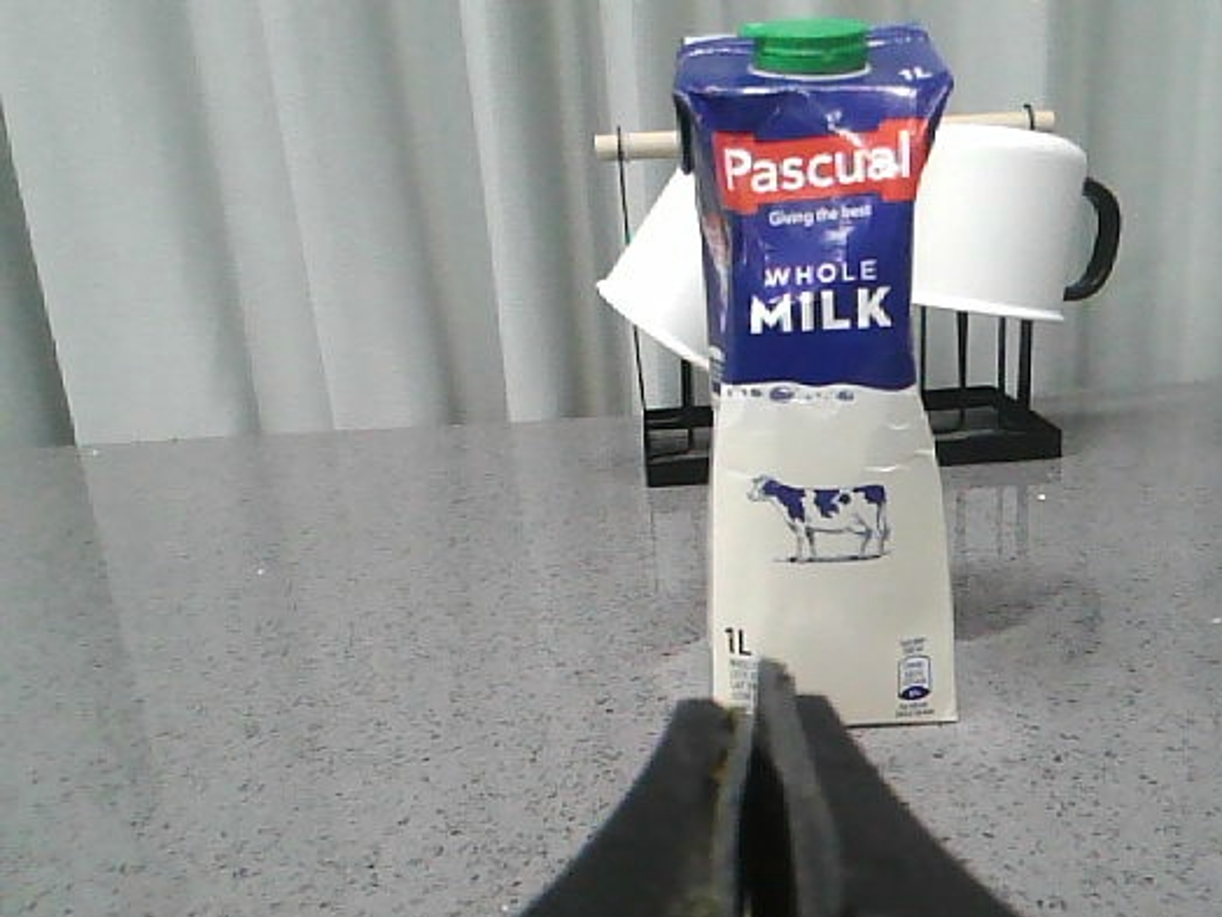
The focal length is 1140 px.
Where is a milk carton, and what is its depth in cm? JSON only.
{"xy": [805, 115], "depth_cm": 29.1}
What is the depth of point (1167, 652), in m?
0.387
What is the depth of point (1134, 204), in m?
0.766
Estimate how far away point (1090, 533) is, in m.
0.505
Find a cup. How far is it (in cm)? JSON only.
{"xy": [1003, 192], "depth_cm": 54.7}
